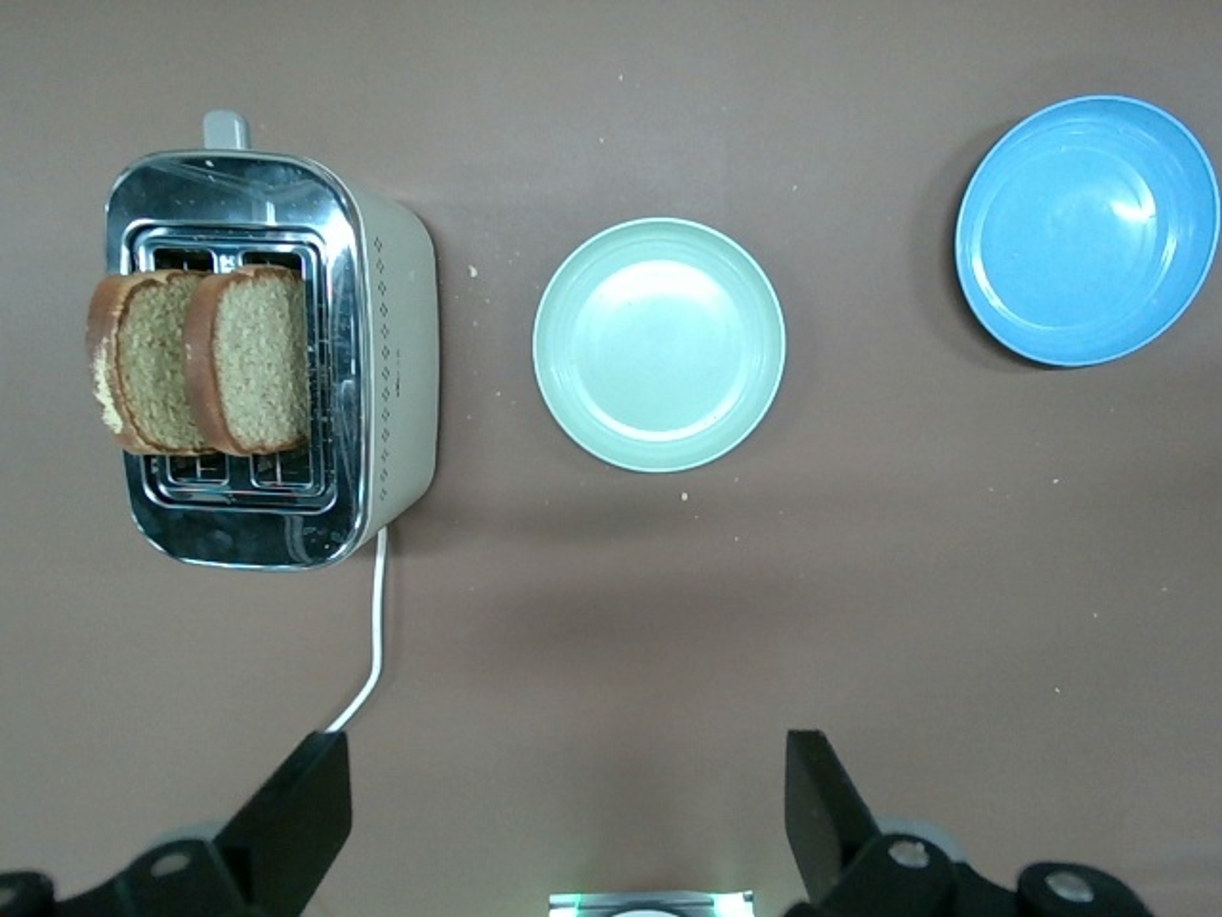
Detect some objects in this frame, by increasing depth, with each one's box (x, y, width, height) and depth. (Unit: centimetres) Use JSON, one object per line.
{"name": "bread slice", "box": [86, 269, 124, 186], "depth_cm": 39.5}
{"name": "bread slice", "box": [183, 266, 126, 189], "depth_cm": 40.5}
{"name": "silver toaster", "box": [107, 111, 332, 460], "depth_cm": 43.5}
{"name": "blue plate", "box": [957, 96, 261, 271], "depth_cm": 57.4}
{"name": "blue plate", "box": [533, 218, 252, 254], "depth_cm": 60.0}

